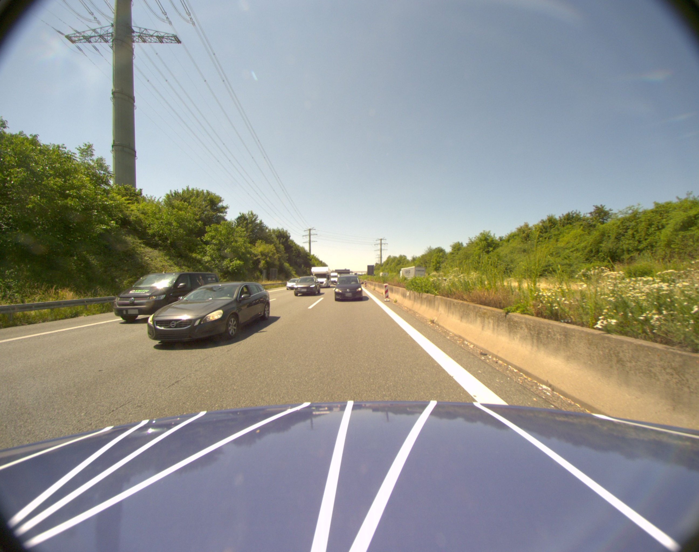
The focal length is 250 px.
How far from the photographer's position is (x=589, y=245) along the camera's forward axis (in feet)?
88.6

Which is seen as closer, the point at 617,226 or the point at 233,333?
the point at 233,333

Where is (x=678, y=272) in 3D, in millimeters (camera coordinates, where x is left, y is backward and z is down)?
(-25751, -19307, -459)

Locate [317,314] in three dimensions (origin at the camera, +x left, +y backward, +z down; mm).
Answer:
(1467, -10832, 1566)

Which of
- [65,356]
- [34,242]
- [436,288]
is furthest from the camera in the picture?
[34,242]

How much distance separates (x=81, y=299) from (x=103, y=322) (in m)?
4.86

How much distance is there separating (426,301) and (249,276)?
38295mm

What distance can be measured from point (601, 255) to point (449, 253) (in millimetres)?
48267

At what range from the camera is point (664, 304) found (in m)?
2.61

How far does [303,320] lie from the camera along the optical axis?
9.47 m

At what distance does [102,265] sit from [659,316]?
26018mm

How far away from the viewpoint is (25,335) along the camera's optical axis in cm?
803

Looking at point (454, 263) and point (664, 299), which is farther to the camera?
point (454, 263)

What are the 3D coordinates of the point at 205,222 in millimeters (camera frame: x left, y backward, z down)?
(22507, -37986, -8754)

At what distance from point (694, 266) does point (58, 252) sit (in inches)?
1828

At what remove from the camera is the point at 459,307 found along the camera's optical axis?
5.96 meters

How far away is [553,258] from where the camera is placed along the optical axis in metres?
29.0

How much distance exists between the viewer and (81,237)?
16.6 metres

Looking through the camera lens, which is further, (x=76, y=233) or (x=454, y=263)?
(x=454, y=263)

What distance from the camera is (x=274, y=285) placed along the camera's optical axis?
1648 inches

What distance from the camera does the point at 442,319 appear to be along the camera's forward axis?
23.4 feet

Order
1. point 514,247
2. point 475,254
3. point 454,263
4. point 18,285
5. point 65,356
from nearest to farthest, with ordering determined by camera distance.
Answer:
point 65,356 → point 18,285 → point 514,247 → point 475,254 → point 454,263

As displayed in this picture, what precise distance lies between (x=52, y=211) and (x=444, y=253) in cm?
7738
